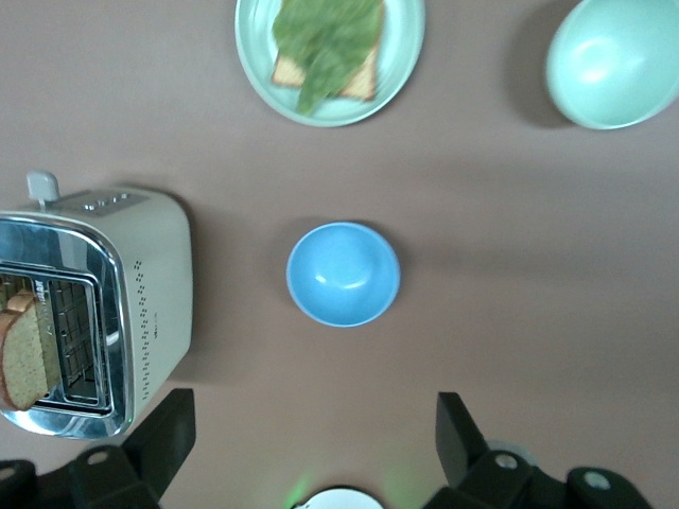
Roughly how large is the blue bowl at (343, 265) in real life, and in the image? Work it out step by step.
Real span ≈ 13.9 cm
Edges: (286, 274), (399, 274)
Span in the image = 399 - 286 = 113 px
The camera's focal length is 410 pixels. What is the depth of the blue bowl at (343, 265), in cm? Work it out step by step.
Distance from the camera = focal length · real span / span in the image = 410 · 13.9 / 113 = 50.4 cm
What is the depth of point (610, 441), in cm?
61.3
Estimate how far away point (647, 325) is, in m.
0.549
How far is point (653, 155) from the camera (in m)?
0.480
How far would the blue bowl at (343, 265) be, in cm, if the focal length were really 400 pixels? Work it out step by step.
Distance from the camera = focal length · real span / span in the image = 400 · 13.9 / 113 = 49.2 cm
